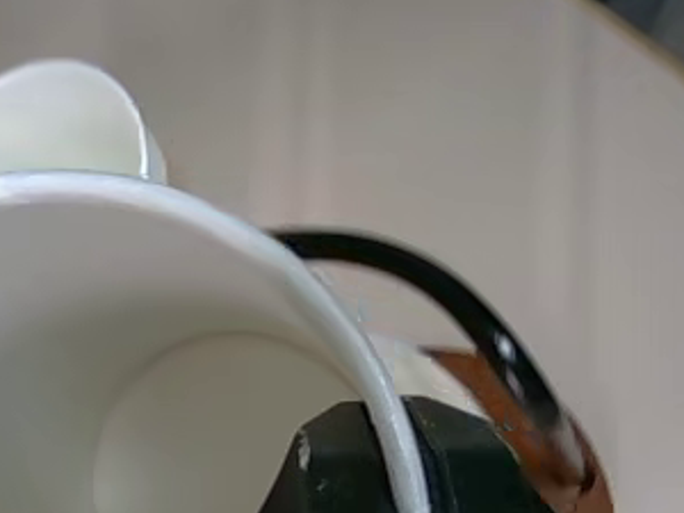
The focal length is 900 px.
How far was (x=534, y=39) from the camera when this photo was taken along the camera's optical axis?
29.2 cm

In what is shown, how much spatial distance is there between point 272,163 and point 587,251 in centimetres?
10.5

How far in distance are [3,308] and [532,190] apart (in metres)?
0.207

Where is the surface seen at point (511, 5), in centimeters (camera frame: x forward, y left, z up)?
(29.8, -5.3, 7.8)

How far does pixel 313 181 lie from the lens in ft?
0.974

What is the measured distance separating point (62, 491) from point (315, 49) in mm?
209

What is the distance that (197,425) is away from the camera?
0.466ft

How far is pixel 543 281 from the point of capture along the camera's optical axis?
0.266 meters

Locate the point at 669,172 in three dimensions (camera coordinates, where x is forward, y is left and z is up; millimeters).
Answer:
(267, -93, 23)

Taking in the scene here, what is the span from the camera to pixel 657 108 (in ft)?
0.901

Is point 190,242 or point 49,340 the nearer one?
point 190,242

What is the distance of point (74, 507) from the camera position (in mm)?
139

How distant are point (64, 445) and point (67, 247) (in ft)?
0.209

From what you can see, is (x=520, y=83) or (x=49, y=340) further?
(x=520, y=83)

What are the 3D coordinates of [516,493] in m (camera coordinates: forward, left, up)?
(0.070, -0.014, -0.019)

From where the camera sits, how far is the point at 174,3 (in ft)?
1.102

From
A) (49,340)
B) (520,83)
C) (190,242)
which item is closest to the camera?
(190,242)

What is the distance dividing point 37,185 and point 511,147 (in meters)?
0.227

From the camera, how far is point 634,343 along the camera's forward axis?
25.3 cm

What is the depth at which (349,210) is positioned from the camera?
29.0cm

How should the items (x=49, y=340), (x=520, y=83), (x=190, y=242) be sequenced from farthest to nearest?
1. (x=520, y=83)
2. (x=49, y=340)
3. (x=190, y=242)

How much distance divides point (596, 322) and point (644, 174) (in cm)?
4.6
